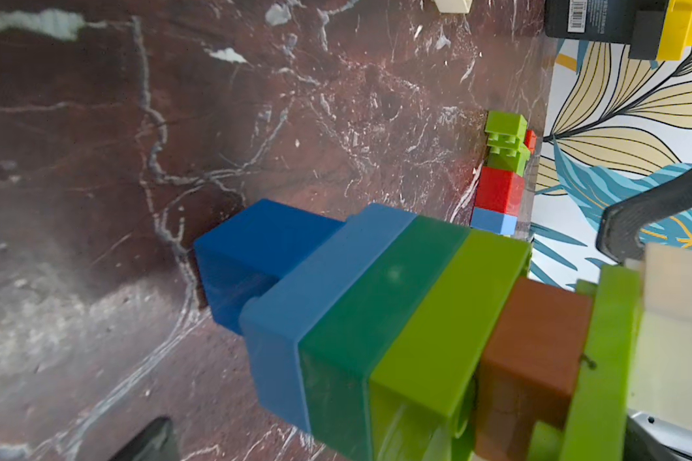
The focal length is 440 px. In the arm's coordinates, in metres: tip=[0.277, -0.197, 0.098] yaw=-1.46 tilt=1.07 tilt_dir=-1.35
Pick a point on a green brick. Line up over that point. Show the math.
Green brick: pixel (346, 344)
Where the gripper would land: (363, 420)
Offset right in the picture ≈ 0.004 m
Offset up in the picture ≈ 0.013 m
Picture right, in the arm's axes = (cos(yaw), sin(yaw)) = (cos(-1.46), sin(-1.46)) = (0.111, -0.994)
Picture up, in the arm's axes = (-sin(yaw), cos(yaw)) = (0.994, 0.111)
Move = offset right * picture right + offset up * picture up = 0.004 * (0.111, -0.994) + 0.013 * (0.994, 0.111) = (0.013, -0.003) m
Goal = tip + move = (0.277, -0.197) + (0.013, -0.003) = (0.290, -0.200) m
Distance to move = sqrt(0.013^2 + (-0.003)^2) = 0.013 m
Lined up before the move (within 0.02 m)? 0.013 < 0.02, so yes
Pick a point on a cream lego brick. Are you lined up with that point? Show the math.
Cream lego brick: pixel (686, 339)
Where the gripper would land: (363, 420)
Offset right in the picture ≈ 0.051 m
Offset up in the picture ≈ 0.007 m
Picture right, in the arm's axes = (cos(yaw), sin(yaw)) = (cos(-1.46), sin(-1.46)) = (0.111, -0.994)
Picture up, in the arm's axes = (-sin(yaw), cos(yaw)) = (0.994, 0.111)
Move = offset right * picture right + offset up * picture up = 0.051 * (0.111, -0.994) + 0.007 * (0.994, 0.111) = (0.013, -0.050) m
Goal = tip + move = (0.277, -0.197) + (0.013, -0.050) = (0.290, -0.247) m
Distance to move = sqrt(0.013^2 + (-0.050)^2) = 0.052 m
Lined up (within 0.02 m)? 0.052 >= 0.02, so no
